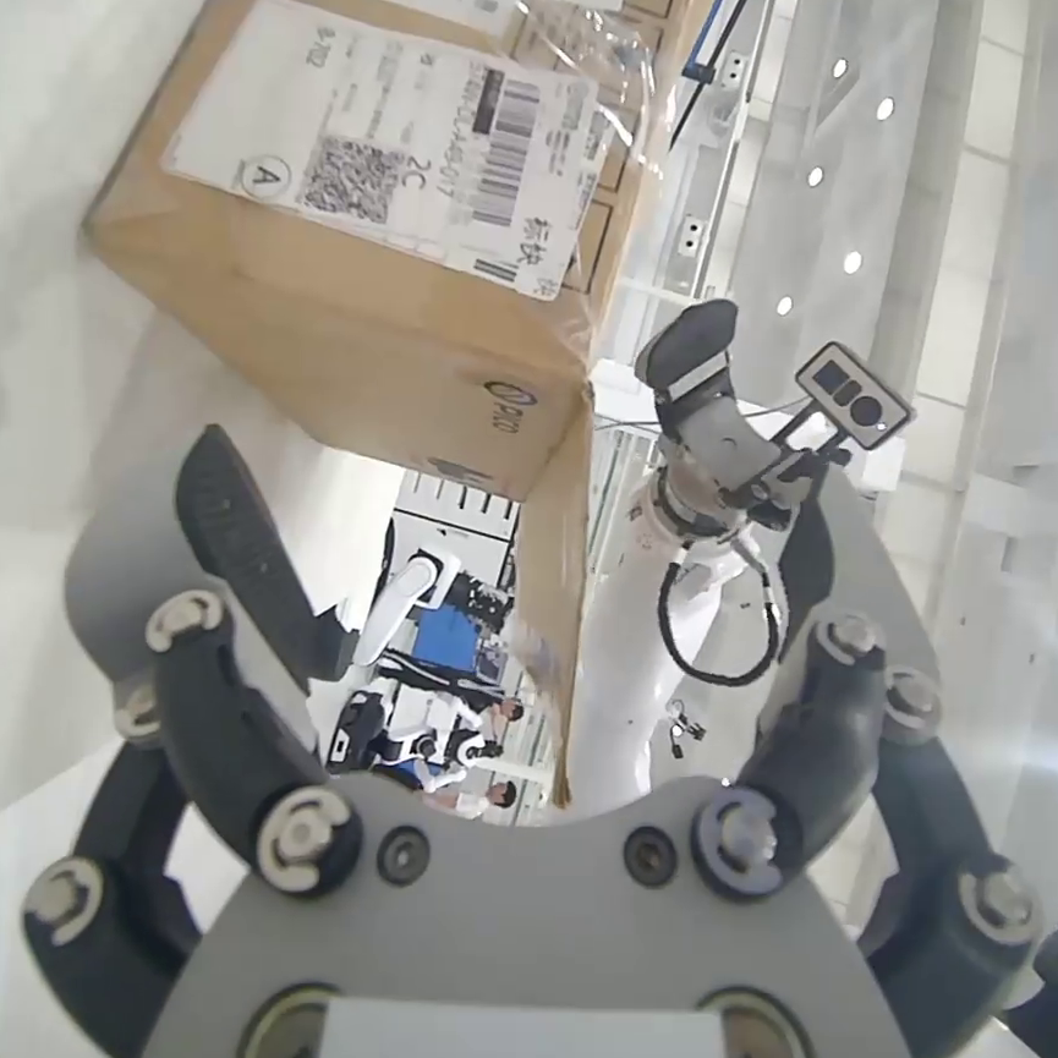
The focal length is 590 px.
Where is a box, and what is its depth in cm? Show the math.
Location: (415, 362)
Edges: (132, 138), (620, 253)
Apparent size = √((620 - 132)² + (253 - 138)²) = 501 px
True size ≈ 15.6 cm
Depth = focal length × true size / apparent size = 590 × 15.6 / 501 = 18.4 cm
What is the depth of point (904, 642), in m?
0.084
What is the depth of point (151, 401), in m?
0.229
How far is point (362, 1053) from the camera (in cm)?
4.4
